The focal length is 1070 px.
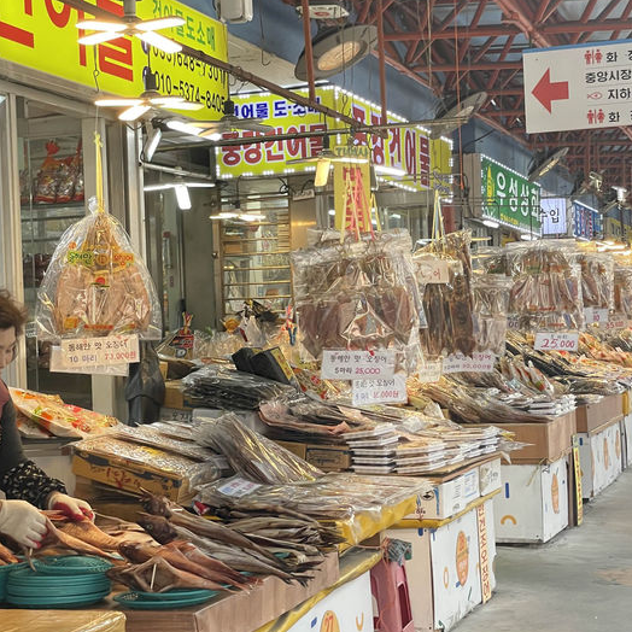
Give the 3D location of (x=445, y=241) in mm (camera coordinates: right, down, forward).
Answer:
(815, -466, 6718)

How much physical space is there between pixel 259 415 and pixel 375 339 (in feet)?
2.65

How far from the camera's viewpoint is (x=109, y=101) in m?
5.62

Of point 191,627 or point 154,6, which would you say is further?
point 154,6

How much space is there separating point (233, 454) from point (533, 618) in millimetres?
2503

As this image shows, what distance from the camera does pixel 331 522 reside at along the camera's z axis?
3.91m

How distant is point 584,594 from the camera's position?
667cm

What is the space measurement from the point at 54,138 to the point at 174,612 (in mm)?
5477

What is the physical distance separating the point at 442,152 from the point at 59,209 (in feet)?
28.0

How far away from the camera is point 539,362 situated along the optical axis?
419 inches

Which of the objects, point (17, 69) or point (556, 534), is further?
point (556, 534)

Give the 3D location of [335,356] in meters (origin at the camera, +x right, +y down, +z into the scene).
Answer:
(0.10, 0.19, 5.17)

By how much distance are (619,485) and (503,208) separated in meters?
8.37

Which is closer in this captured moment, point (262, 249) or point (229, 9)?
point (229, 9)

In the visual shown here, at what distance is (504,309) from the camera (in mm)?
6744

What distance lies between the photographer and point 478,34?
13.9m

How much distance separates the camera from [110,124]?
766 centimetres

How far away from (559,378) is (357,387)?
578 cm

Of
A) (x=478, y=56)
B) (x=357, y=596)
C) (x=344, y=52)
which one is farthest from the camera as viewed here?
(x=478, y=56)

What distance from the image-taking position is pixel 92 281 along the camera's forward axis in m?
4.98

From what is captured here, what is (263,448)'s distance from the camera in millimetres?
4666

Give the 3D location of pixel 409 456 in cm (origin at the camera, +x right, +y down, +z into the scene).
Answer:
(49, 73, 558)

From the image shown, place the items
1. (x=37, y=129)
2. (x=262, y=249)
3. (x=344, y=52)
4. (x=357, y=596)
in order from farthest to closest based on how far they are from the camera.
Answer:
(x=262, y=249)
(x=344, y=52)
(x=37, y=129)
(x=357, y=596)
